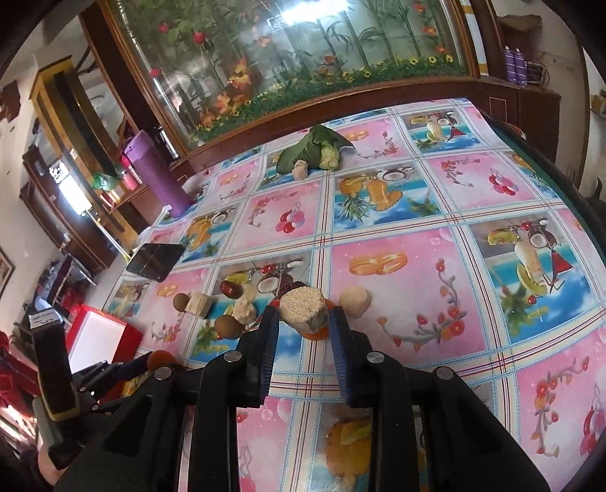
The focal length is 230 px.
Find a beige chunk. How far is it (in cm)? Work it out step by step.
Pixel: (354, 299)
Edge pixels: (343, 291), (366, 310)
Apparent span = sqrt((366 - 343)**2 + (310 - 291)**2) = 30 px
Actual span ~ 2.4 cm
Depth = focal length * actual span / apparent span = 230 * 2.4 / 30 = 18.4 cm
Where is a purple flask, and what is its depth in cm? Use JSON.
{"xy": [146, 159], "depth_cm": 39.6}
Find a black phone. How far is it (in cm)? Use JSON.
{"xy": [154, 260], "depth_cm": 36.7}
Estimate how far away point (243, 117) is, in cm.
114.4
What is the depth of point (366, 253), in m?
0.220
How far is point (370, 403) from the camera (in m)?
0.067
